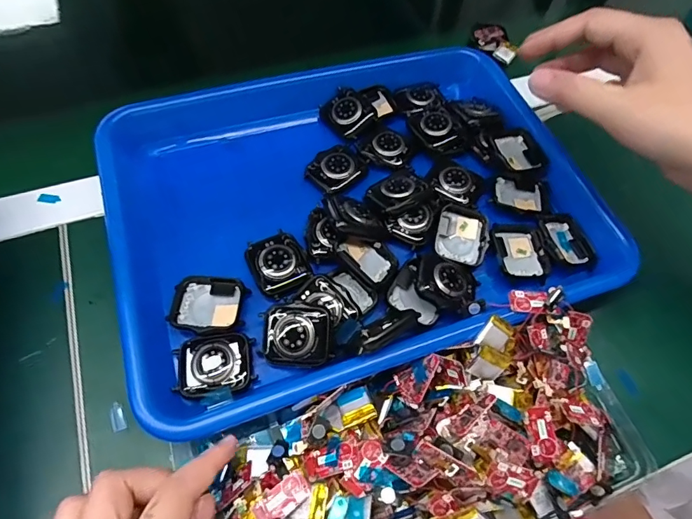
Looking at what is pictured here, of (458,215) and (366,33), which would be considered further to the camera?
(366,33)

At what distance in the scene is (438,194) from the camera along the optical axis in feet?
1.079

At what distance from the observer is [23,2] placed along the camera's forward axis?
1381mm

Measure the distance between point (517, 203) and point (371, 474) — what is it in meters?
0.224

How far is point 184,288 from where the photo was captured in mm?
278

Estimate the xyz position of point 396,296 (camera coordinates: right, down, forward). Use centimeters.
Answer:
(3.3, 2.4, 29.1)

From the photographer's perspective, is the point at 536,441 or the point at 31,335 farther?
the point at 31,335

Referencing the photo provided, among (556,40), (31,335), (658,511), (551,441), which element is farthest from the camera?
(658,511)

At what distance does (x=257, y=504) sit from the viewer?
0.218 m

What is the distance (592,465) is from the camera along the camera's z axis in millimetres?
256

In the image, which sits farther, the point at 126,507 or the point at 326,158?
the point at 326,158

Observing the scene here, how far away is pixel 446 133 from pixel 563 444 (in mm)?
231

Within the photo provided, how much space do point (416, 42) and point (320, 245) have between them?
1.940 meters

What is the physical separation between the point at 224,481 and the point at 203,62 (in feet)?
5.249

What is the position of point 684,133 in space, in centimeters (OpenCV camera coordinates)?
(18.1, -6.7, 23.5)

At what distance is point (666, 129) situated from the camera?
23.8 centimetres

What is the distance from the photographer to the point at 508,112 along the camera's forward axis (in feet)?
1.217

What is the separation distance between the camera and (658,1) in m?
1.058

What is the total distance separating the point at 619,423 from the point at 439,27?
1844mm

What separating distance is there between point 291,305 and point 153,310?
0.083 metres

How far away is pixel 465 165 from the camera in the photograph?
35.1cm

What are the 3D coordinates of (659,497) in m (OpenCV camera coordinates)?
(0.448, 0.340, 0.630)

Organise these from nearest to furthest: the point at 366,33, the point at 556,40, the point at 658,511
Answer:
the point at 556,40
the point at 658,511
the point at 366,33
